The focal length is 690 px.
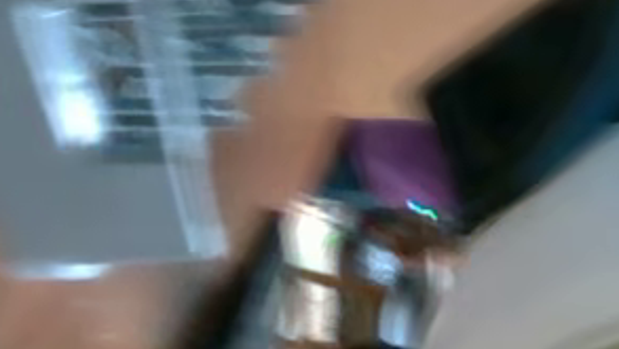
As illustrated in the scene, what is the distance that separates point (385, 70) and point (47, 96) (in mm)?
724

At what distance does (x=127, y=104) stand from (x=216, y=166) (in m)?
0.290

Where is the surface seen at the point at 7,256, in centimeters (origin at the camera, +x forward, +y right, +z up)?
(29.3, -13.2, -3.6)

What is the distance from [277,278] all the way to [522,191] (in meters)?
0.468

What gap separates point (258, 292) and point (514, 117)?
16.68 inches

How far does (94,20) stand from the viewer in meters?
0.222

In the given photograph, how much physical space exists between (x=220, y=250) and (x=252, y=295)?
4.7 centimetres

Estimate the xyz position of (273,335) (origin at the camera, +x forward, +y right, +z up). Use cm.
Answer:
(59.1, -3.2, -13.7)

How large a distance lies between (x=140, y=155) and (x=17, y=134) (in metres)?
0.049

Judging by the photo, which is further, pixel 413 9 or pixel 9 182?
pixel 413 9

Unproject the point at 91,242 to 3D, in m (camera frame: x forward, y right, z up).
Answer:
(0.276, -0.089, -0.027)

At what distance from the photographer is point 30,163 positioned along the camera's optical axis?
0.261m

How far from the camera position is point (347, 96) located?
96.4cm

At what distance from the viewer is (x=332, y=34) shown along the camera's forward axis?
0.885m

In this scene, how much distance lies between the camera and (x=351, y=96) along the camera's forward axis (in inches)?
37.99

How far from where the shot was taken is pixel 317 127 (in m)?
0.824

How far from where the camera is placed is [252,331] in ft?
1.812

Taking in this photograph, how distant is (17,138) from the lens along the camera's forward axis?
10.05 inches

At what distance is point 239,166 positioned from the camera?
0.576 metres
